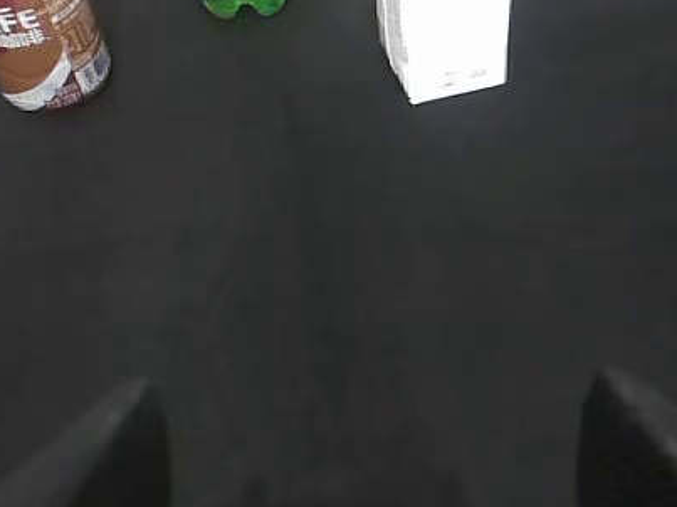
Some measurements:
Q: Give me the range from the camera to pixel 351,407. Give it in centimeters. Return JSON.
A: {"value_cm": 28.3}
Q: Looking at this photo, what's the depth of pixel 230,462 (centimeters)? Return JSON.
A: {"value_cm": 27.6}
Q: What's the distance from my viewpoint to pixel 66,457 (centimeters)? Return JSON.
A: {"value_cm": 9.1}
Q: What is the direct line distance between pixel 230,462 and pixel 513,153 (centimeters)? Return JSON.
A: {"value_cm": 17.1}
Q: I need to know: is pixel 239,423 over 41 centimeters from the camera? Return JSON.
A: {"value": false}
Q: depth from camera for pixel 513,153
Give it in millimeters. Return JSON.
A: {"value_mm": 346}
